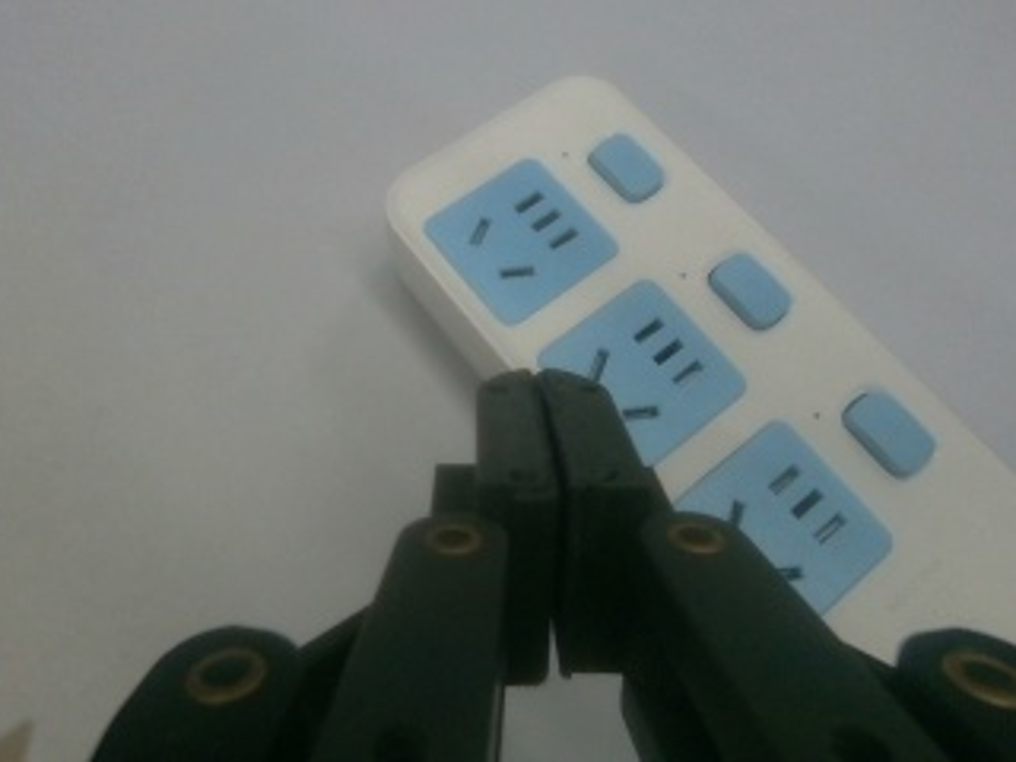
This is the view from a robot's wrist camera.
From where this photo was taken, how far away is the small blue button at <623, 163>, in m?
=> 0.167 metres
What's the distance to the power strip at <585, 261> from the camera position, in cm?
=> 15.9 centimetres
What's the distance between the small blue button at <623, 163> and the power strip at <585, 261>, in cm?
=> 2.9 centimetres
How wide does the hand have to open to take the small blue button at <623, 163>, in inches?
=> 0.7 inches
